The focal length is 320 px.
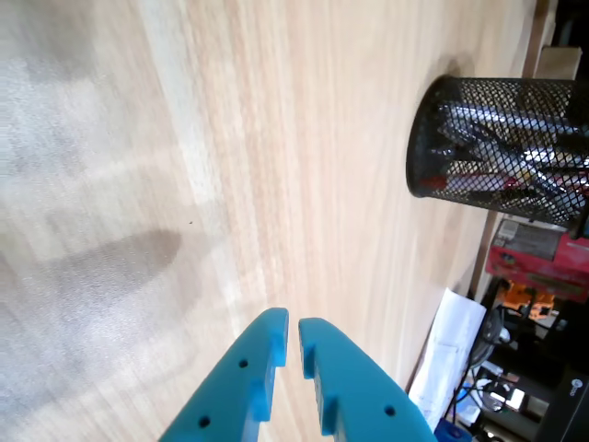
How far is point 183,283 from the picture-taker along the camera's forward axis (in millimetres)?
145

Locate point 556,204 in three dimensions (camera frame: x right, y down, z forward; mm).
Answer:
(218, -28, 240)

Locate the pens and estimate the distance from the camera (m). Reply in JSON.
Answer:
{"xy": [514, 174], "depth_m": 0.245}

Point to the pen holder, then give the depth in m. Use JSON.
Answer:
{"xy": [432, 137], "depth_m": 0.268}

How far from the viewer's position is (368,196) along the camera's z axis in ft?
0.799

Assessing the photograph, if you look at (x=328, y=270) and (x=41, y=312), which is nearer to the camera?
(x=41, y=312)

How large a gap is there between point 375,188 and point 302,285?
9.9 centimetres

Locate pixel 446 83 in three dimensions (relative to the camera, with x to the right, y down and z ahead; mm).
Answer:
(148, -132, 266)

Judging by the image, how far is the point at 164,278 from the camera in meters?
0.138

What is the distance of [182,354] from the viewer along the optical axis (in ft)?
0.516

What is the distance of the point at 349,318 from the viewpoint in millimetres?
282

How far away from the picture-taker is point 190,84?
0.120 meters

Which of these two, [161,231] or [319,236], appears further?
[319,236]

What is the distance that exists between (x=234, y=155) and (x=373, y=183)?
13.8 cm

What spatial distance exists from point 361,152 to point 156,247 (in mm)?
154

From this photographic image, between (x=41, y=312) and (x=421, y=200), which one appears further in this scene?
(x=421, y=200)

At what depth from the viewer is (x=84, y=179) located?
10.6 cm

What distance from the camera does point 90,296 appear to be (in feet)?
0.387

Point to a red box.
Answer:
[538, 263]

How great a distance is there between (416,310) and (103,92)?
426mm
